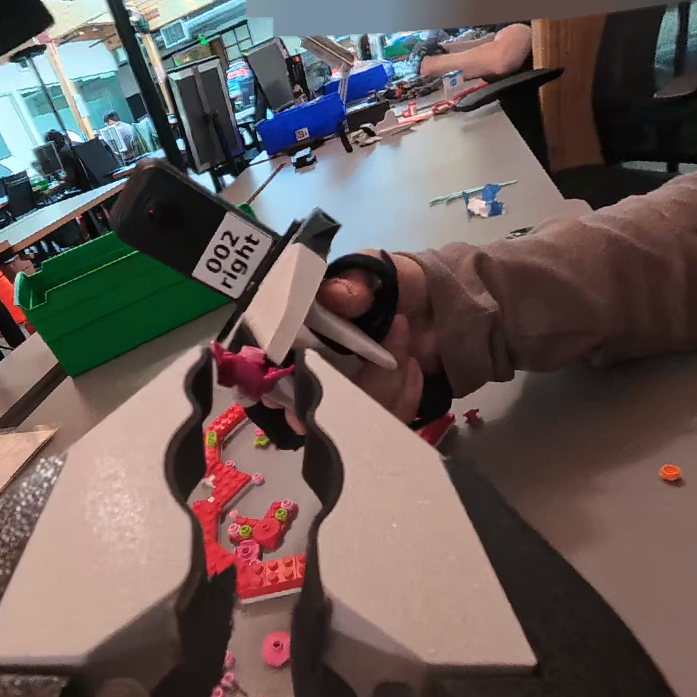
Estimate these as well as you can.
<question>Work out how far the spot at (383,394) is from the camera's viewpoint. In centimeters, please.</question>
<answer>25.3</answer>
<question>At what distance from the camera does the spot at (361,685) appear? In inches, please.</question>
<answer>2.8</answer>
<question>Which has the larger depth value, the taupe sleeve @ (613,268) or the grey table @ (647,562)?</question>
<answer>taupe sleeve</answer>
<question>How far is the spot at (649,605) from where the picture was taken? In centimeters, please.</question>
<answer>22.1</answer>
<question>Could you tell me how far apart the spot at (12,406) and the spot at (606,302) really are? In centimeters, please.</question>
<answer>57.2</answer>
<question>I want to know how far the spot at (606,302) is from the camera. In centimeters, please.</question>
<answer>32.0</answer>
